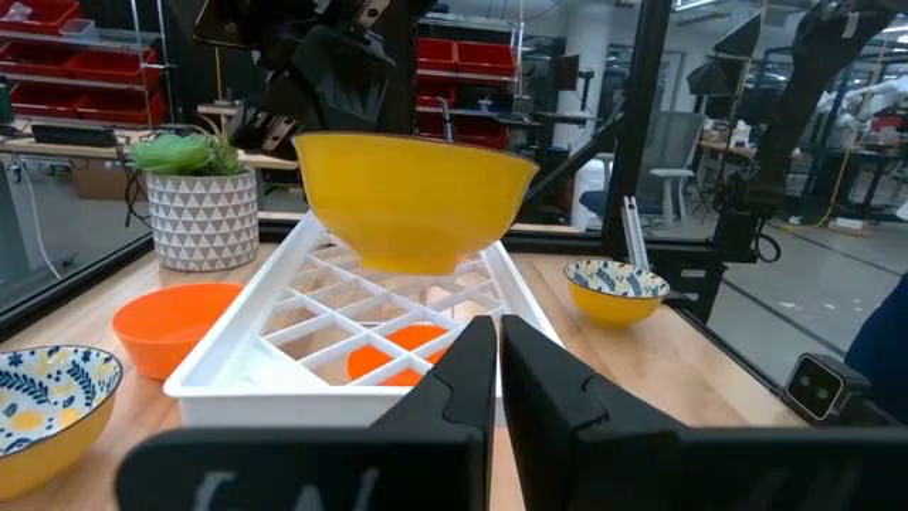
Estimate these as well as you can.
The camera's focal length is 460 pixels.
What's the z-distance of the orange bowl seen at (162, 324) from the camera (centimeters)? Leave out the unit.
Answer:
42.9
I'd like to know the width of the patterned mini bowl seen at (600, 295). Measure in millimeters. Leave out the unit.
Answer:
110
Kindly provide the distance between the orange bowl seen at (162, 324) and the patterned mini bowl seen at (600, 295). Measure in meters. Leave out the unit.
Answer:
0.444
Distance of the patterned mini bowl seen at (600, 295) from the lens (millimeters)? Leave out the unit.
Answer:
507
